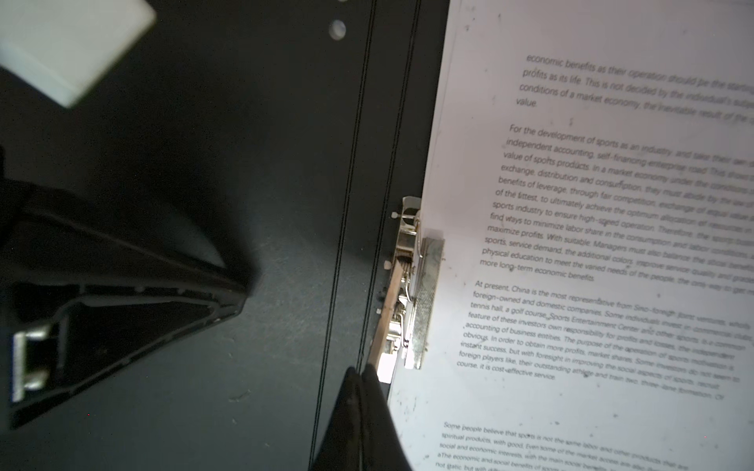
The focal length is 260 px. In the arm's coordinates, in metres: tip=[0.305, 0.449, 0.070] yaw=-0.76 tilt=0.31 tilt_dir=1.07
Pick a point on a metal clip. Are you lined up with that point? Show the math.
Metal clip: at (424, 301)
Going straight down, the gripper lands at: (365, 313)
Error right in the image ~ 0.032 m
Error up in the image ~ 0.007 m
Image right, in the arm's axes = (cos(yaw), sin(yaw)) = (cos(-0.76), sin(-0.76)) = (0.725, -0.689)
Image up, in the arm's axes = (-sin(yaw), cos(yaw)) = (0.689, 0.725)
Move = error right * image right + error up * image up = 0.032 * (0.725, -0.689) + 0.007 * (0.689, 0.725) = (0.028, -0.017) m
Target = tip + move = (0.305, 0.449) + (0.028, -0.017) = (0.333, 0.432) m
Distance to move = sqrt(0.028**2 + (-0.017)**2) = 0.033 m
Lined up (within 0.02 m)? 0.033 >= 0.02, so no
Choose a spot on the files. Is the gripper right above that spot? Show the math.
Files: at (591, 244)
Going straight down, the gripper lands at: (365, 313)
Error right in the image ~ 0.112 m
Error up in the image ~ 0.037 m
Image right, in the arm's axes = (cos(yaw), sin(yaw)) = (cos(-0.76), sin(-0.76)) = (0.725, -0.689)
Image up, in the arm's axes = (-sin(yaw), cos(yaw)) = (0.689, 0.725)
Move = error right * image right + error up * image up = 0.112 * (0.725, -0.689) + 0.037 * (0.689, 0.725) = (0.107, -0.050) m
Target = tip + move = (0.305, 0.449) + (0.107, -0.050) = (0.412, 0.399) m
Distance to move = sqrt(0.107**2 + (-0.050)**2) = 0.118 m
Lined up (within 0.02 m)? 0.118 >= 0.02, so no
